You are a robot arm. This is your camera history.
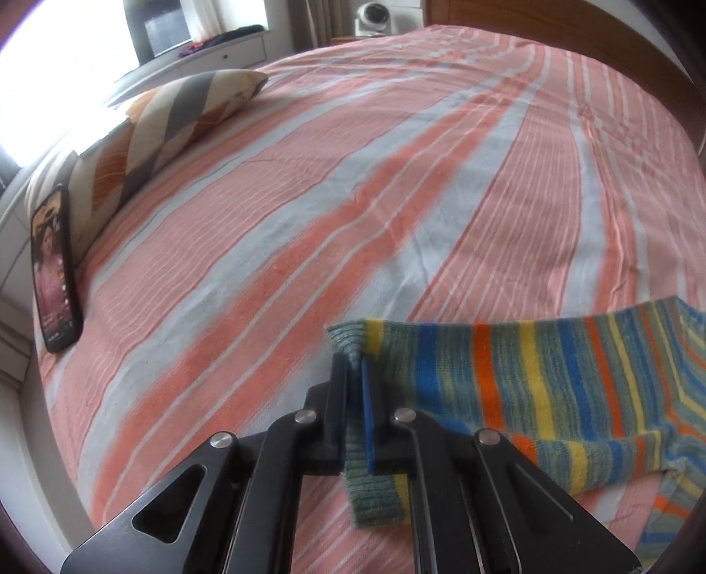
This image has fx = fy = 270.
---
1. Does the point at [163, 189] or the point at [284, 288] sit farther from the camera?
point at [163, 189]
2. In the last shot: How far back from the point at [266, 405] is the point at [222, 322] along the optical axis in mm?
21
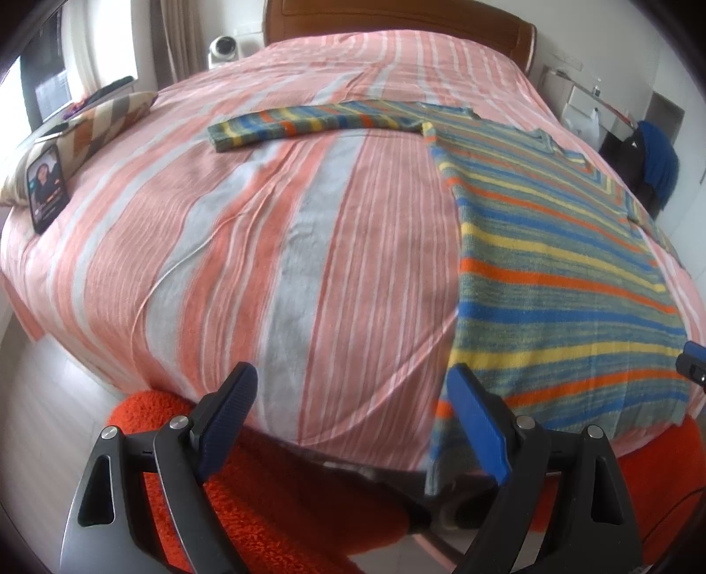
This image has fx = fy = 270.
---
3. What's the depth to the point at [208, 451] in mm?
60
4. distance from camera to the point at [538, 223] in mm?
187
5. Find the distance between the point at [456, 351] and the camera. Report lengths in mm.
138
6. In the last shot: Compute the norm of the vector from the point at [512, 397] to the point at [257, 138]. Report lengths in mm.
307
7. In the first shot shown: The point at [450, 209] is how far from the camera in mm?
169
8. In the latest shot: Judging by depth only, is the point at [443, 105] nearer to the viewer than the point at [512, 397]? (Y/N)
N
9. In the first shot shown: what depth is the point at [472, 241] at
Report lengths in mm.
155
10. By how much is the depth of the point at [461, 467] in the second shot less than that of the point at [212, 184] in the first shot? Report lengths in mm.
68
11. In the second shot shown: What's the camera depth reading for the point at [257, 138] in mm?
236
